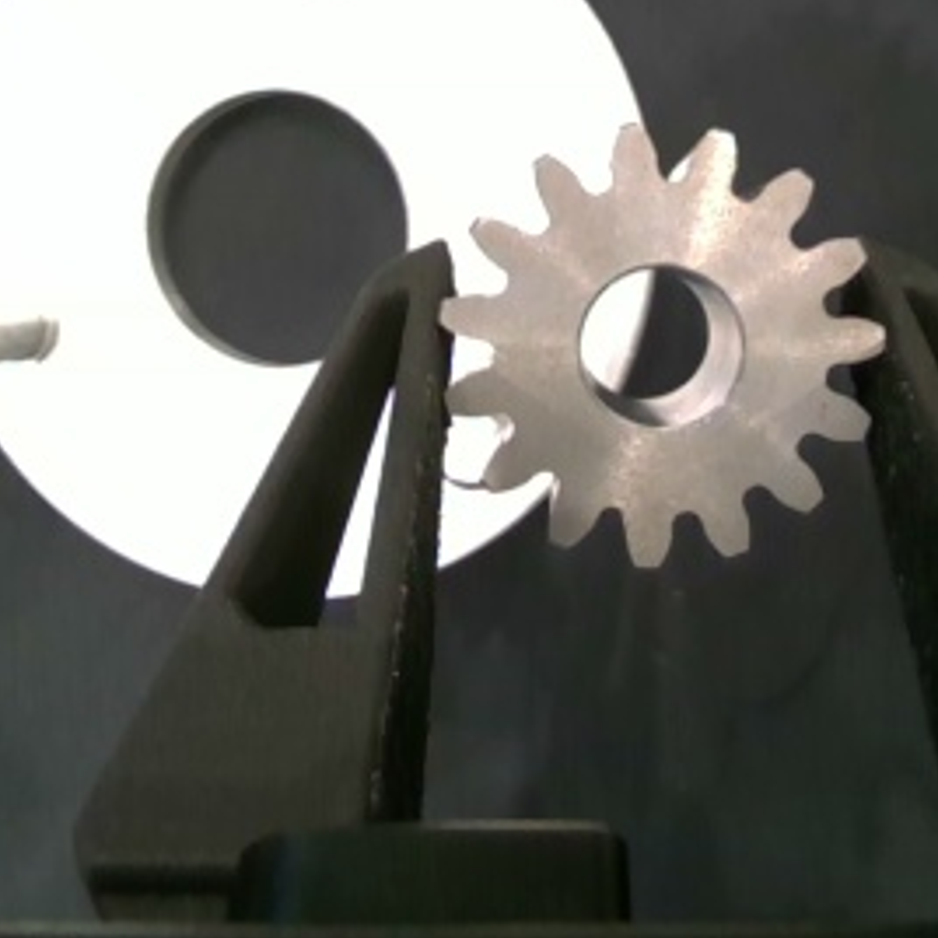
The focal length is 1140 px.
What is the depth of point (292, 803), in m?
0.066
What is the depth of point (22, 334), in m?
0.202
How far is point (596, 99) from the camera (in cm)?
20.0
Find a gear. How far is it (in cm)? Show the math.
Position in the image: (659, 456)
Edge pixels: (494, 358), (878, 327)
Size in pixels = sqrt((878 - 494)^2 + (358 - 327)^2) = 385 px
True size: about 3.6 cm
Distance from the camera = focal length * true size / size in pixels = 1140 * 3.6 / 385 = 10.7 cm
